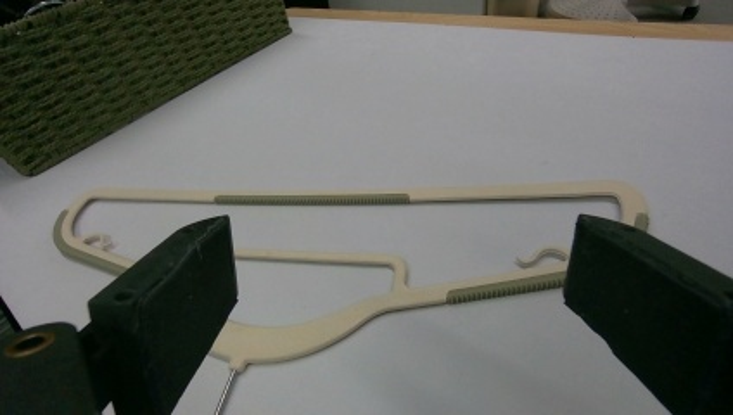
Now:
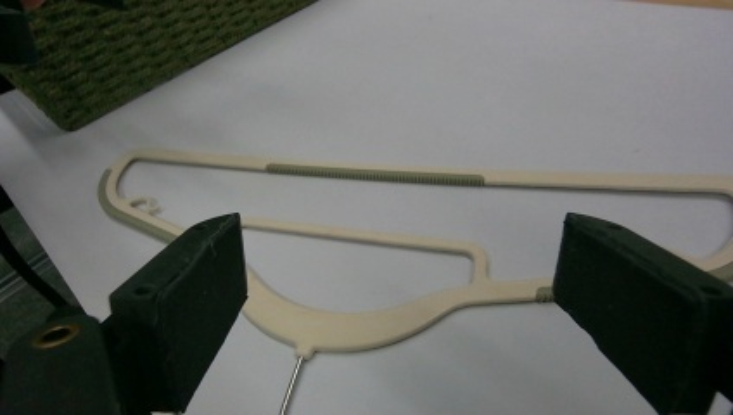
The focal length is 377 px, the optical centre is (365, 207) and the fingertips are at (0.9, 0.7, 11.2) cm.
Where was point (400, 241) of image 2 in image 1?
[330, 258]
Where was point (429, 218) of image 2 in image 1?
[358, 236]
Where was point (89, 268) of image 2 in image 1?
[41, 305]
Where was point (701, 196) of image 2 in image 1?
[594, 199]
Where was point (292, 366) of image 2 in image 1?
[225, 379]
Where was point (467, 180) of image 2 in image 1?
[394, 199]
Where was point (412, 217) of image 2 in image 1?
[343, 235]
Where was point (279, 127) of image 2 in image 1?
[229, 161]
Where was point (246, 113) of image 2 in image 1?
[199, 150]
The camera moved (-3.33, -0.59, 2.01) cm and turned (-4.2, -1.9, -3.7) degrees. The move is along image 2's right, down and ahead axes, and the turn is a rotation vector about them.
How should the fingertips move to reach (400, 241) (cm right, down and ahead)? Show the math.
In image 1: (330, 258)
Lens distortion: small
With the camera's turn undone = (330, 258) rotated by (4.2, 1.9, 3.7) degrees = (340, 228)
Parallax in x = 340 - 400 = -60 px
Pixels from centre = 340 - 365 = -25 px
Depth = (focal length * move right - pixels from centre * move ahead) / parallax = (377 * (-3.33) - (-25) * 2.01) / (-60) = (-1255.41 - (-50.25)) / (-60) = -1205.16 / (-60) = 20.1 cm
Right of the camera = (x - centre x) * depth / focal length = (400 - 365) * 20.1 / 377 = 1.9 cm
Down from the camera = (y - centre y) * depth / focal length = (241 - 207) * 20.1 / 377 = 1.8 cm
Offset = (right, down, depth) - fingertips = (1.9, 1.8, 20.1) - (0.9, 0.7, 11.2) = (1.0, 1.1, 8.9) cm
Is that point where the fingertips would close? no
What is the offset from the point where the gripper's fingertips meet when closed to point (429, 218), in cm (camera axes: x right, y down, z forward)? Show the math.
In image 1: (358, 236)
Lens distortion: small
With the camera's turn undone = (358, 236) rotated by (4.2, 1.9, 3.7) degrees = (370, 208)
Parallax in x = 370 - 429 = -59 px
Pixels from centre = 370 - 365 = 5 px
Depth = (focal length * move right - pixels from centre * move ahead) / parallax = (377 * (-3.33) - 5 * 2.01) / (-59) = (-1255.41 - 10.05) / (-59) = -1265.46 / (-59) = 21.4 cm
Right of the camera = (x - centre x) * depth / focal length = (429 - 365) * 21.4 / 377 = 3.6 cm
Down from the camera = (y - centre y) * depth / focal length = (218 - 207) * 21.4 / 377 = 0.6 cm
Offset = (right, down, depth) - fingertips = (3.6, 0.6, 21.4) - (0.9, 0.7, 11.2) = (2.7, -0.1, 10.2) cm
Is that point where the fingertips would close? no
